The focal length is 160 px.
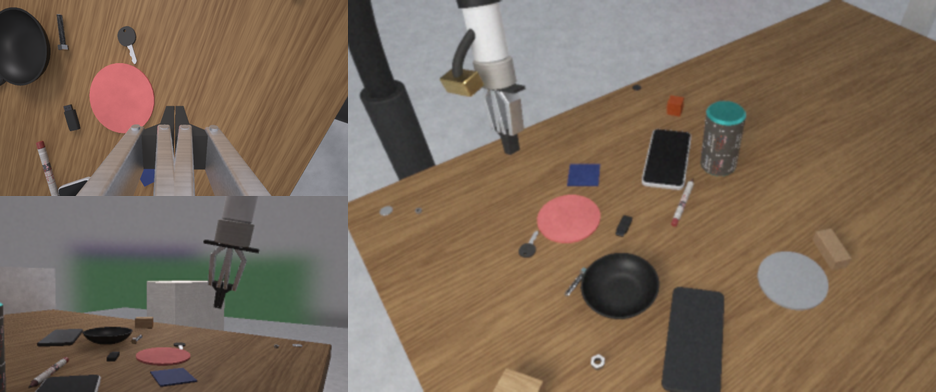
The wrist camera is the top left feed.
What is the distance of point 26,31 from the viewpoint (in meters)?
0.260

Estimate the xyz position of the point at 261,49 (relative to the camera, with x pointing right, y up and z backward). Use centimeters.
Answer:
(10.5, 5.9, -19.8)

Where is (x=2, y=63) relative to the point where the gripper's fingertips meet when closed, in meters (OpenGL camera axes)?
(-0.273, 0.071, -0.133)

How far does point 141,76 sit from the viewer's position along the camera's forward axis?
0.230m

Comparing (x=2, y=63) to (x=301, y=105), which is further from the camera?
(x=2, y=63)

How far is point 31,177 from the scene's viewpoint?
11.93 inches

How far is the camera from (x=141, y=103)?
235 mm

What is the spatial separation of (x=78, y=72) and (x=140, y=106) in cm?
11.4

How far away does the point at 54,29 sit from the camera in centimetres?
25.4

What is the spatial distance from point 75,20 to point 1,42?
130mm

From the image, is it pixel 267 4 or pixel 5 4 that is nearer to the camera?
pixel 267 4

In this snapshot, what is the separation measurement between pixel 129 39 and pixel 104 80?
70 mm

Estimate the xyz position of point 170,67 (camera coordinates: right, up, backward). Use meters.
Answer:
(-0.004, 0.042, -0.223)

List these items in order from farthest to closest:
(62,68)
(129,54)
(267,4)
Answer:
(62,68), (129,54), (267,4)

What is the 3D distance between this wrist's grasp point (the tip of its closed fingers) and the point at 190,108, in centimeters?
9.9

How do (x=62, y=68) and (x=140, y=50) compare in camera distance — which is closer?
(x=140, y=50)

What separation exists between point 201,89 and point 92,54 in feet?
0.555

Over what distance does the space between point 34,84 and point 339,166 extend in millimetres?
1152

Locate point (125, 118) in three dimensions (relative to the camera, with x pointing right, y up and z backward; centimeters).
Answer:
(-7.2, -3.1, -24.3)

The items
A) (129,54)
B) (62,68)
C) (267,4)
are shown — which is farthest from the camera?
(62,68)

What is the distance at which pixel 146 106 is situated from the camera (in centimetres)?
23.4

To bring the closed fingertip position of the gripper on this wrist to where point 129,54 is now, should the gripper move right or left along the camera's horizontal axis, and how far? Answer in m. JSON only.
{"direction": "left", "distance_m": 0.063}

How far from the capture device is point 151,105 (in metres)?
0.232

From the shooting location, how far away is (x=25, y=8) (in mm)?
260

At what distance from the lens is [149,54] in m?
0.227

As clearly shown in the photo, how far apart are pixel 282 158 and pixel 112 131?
235 mm
